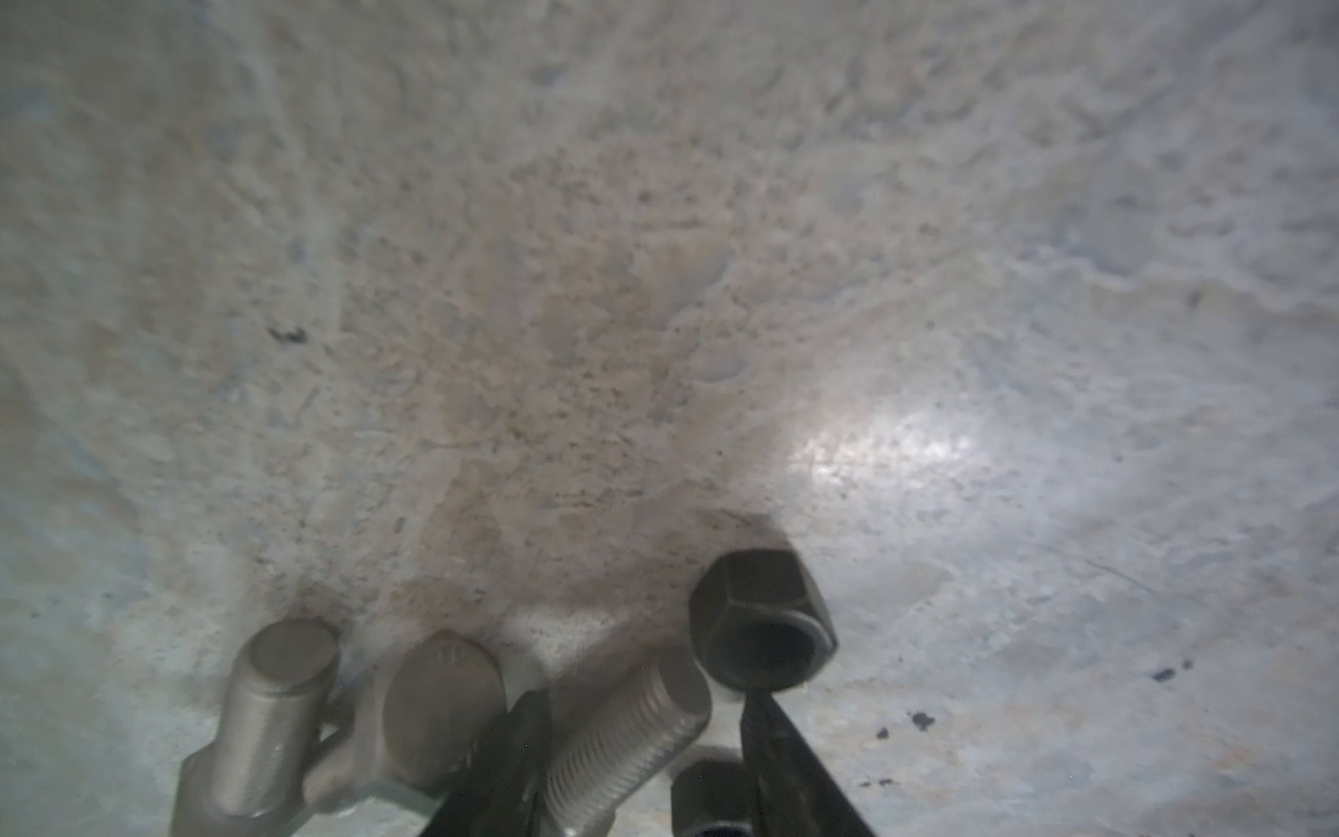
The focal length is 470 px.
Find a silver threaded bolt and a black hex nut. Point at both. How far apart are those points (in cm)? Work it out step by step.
Silver threaded bolt: pixel (622, 748), depth ≈ 8.2 cm
Black hex nut: pixel (761, 629), depth ≈ 7.3 cm
Difference in the image plane ≈ 3.2 cm
Depth difference = 8.2 - 7.3 = 0.9 cm
Distance = √(difference in the image plane² + depth difference²) = √(3.2² + 0.9²) = 3.3 cm
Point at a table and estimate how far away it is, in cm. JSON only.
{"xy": [653, 291], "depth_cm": 5.8}
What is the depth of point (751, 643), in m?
0.074
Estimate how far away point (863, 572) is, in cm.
8.1
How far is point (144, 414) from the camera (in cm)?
6.8
